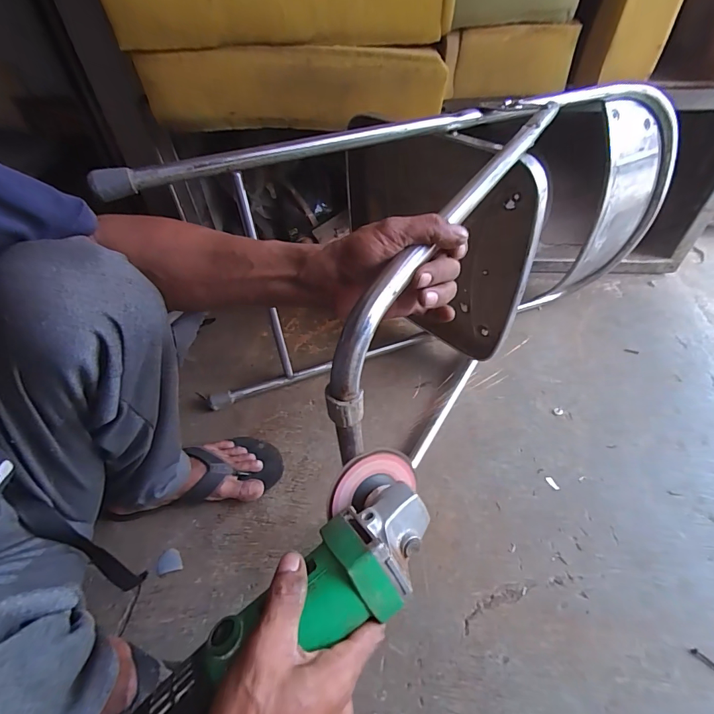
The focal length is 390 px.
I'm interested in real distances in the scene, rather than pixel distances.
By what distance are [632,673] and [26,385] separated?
2.287 ft

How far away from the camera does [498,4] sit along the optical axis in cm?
59.6

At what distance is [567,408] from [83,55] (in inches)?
46.83

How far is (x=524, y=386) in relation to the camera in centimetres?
75.1

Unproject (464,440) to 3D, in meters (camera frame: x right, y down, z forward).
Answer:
(0.189, 0.147, 0.686)

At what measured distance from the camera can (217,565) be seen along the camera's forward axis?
0.557 metres

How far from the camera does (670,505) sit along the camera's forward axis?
599 millimetres

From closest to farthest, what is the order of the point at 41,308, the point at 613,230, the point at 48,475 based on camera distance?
the point at 41,308 → the point at 48,475 → the point at 613,230

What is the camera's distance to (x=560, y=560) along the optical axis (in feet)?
1.809

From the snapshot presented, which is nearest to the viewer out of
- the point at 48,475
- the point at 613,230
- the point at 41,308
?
the point at 41,308

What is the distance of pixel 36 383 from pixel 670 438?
875 millimetres

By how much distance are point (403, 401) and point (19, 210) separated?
1.946ft

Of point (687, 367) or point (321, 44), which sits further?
point (687, 367)

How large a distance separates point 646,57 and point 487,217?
0.391 meters

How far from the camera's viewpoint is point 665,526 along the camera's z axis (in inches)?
22.79

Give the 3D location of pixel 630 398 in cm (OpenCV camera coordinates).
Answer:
(51.0, 7.7, 72.7)

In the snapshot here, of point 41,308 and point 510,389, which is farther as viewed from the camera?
point 510,389

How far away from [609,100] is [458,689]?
851 mm

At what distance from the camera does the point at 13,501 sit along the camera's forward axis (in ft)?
1.217

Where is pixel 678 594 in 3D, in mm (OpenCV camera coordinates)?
(428, 316, 519)

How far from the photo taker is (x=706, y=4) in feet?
2.354

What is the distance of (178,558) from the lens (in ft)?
1.857

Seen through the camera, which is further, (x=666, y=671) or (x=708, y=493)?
(x=708, y=493)
